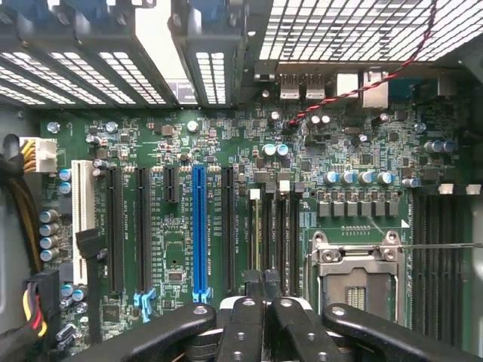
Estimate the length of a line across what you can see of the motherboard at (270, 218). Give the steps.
Real size: about 27.3 cm
Endpoints: (41, 233), (413, 210)
Size in pixels = sqrt((413 - 41)^2 + (233 - 210)^2) = 373 px
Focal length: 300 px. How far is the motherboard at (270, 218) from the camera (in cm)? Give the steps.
Distance = focal length * real size / size in pixels = 300 * 27.3 / 373 = 22.0 cm
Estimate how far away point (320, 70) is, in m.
0.195
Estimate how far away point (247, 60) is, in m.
0.179
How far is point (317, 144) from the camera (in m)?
0.220
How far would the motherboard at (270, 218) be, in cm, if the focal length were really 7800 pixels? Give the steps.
Distance = focal length * real size / size in pixels = 7800 * 27.3 / 373 = 570.9 cm
